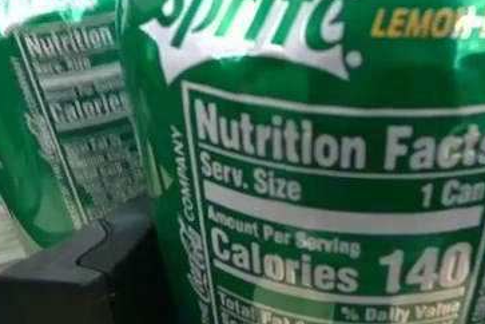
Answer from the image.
From the tips of the fingers, how far is it to the green canned beverage at pixel (x=370, y=19)? In mm, please. Reply in plain English.
That's about 72 millimetres.
